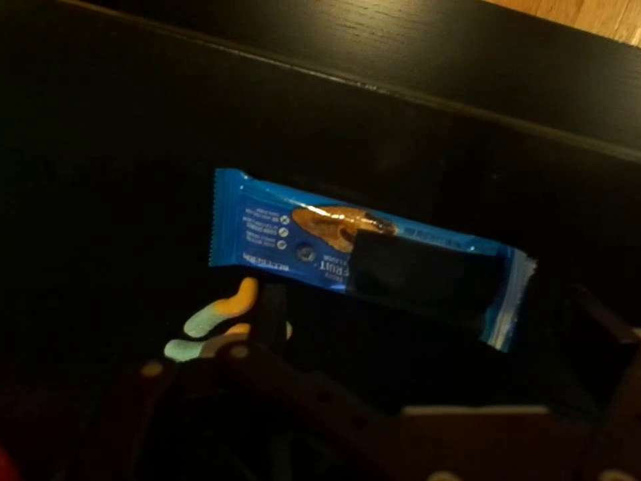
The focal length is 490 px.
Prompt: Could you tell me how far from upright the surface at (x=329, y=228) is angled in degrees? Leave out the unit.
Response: 84

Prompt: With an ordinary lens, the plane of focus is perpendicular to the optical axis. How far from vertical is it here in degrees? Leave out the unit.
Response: 64

